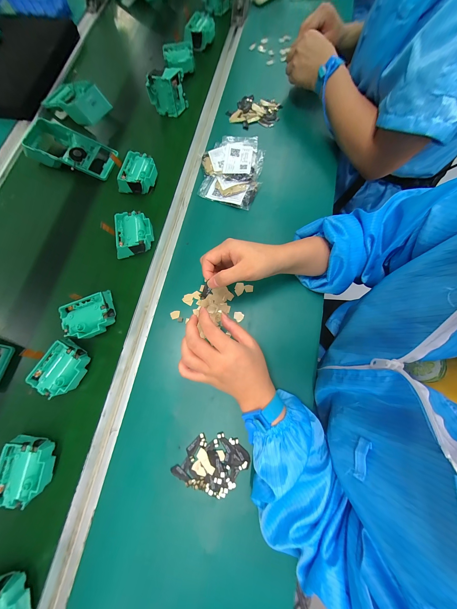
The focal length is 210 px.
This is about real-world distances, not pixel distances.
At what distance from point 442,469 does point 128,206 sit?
0.616 meters

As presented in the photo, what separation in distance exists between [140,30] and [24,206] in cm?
65.4

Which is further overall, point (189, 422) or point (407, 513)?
point (189, 422)

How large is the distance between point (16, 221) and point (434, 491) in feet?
2.605

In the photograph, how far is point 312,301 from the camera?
1.284 ft

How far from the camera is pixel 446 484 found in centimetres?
16.0

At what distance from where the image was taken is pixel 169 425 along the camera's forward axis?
339 mm

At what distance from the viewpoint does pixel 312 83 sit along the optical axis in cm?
45.8

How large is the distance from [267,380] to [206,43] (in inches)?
31.62

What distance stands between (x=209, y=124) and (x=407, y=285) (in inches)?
21.23

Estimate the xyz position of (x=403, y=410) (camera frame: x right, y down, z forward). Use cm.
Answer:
(17.8, 10.8, 21.1)

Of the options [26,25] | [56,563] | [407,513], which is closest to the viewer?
[407,513]

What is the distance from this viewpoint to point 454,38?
262 millimetres

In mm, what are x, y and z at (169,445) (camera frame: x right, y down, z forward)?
(-93, 224, 330)

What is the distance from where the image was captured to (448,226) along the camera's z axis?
22.3 centimetres

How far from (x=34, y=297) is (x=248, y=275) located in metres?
0.563

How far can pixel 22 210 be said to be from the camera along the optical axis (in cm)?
47.2

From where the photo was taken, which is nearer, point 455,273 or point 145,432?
point 455,273

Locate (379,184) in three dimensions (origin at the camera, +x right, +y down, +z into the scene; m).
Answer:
(0.375, -0.300, 0.518)

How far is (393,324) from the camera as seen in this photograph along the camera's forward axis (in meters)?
0.244

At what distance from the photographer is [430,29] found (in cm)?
28.4

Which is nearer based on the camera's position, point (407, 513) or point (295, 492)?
point (407, 513)

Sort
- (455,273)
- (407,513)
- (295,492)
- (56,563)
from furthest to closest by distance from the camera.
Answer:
1. (56,563)
2. (295,492)
3. (455,273)
4. (407,513)
